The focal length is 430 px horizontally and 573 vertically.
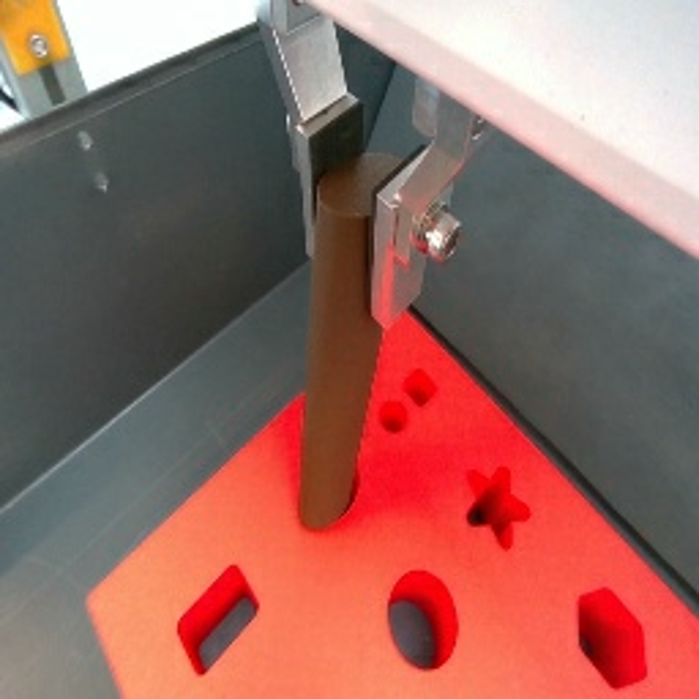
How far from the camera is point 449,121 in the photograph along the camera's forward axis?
100 mm

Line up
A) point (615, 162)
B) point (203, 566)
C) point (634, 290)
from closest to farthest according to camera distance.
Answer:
point (615, 162) → point (203, 566) → point (634, 290)

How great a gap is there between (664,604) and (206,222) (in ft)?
1.077

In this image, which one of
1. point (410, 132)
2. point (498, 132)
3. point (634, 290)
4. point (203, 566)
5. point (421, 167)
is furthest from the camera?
point (410, 132)

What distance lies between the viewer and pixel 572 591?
221 millimetres

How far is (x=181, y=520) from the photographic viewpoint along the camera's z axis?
8.93 inches

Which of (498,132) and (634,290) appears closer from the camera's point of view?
(634,290)

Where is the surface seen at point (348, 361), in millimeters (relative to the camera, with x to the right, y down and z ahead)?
(2, 3, 153)

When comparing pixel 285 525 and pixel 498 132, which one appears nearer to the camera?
pixel 285 525

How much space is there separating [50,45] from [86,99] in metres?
0.051

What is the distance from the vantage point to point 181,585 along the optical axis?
21.2 cm

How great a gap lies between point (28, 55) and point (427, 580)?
322mm

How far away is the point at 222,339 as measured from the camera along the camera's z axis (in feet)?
1.131

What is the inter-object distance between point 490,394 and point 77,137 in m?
0.304

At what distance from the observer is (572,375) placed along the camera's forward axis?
30.3 centimetres

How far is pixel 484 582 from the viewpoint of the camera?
22.1cm

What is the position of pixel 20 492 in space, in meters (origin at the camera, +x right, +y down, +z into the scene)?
(-0.210, 0.070, 0.276)

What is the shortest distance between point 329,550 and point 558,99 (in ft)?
0.645

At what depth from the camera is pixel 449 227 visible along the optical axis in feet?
0.357

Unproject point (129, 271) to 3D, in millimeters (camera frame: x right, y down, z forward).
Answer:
(-141, -39, 281)

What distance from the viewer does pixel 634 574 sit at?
22.7 centimetres

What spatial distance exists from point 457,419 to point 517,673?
106 millimetres

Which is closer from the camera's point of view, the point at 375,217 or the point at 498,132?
the point at 375,217
